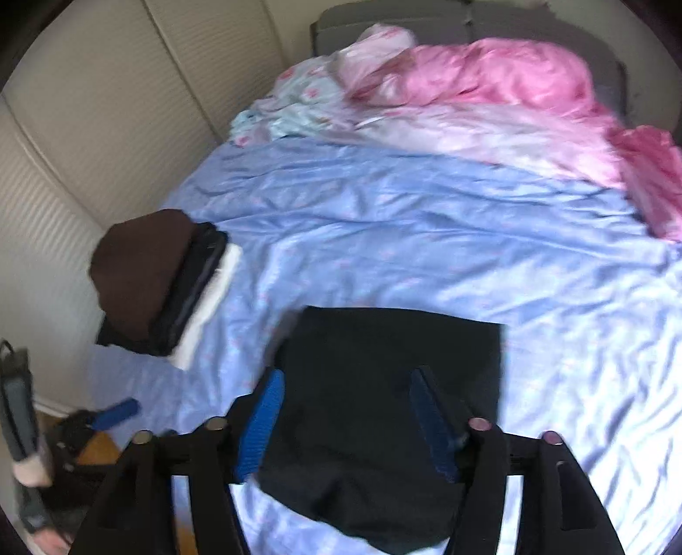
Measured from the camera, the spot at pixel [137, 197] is 104.4 cm away.
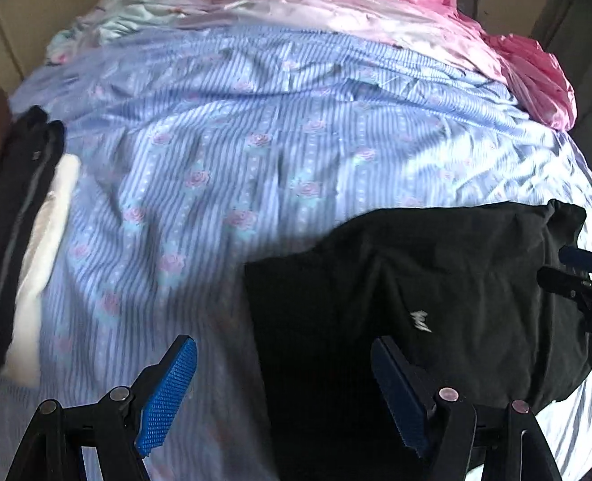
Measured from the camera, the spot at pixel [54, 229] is 19.3 cm away.
